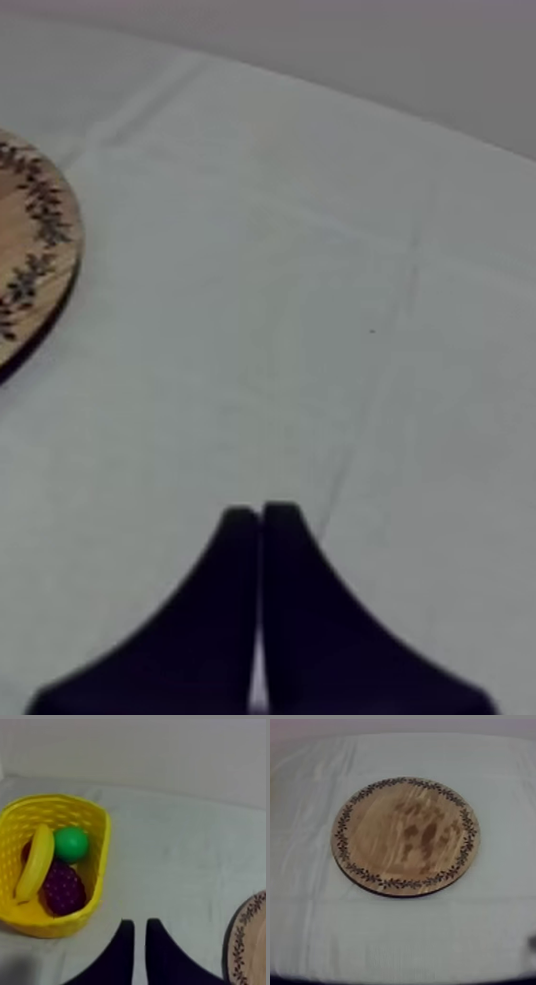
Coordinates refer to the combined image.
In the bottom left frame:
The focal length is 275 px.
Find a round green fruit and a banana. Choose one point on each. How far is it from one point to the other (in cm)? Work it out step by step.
Round green fruit: pixel (71, 844), depth ≈ 44.7 cm
Banana: pixel (35, 863), depth ≈ 41.0 cm
Offset in the image plane ≈ 5.8 cm
Depth offset = 44.7 − 41.0 = 3.7 cm
Total distance = √(offset in the image plane² + depth offset²) = √(5.8² + 3.7²) = 6.9 cm
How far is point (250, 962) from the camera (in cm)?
41.6
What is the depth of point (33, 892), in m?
0.422
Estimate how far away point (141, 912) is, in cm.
46.9
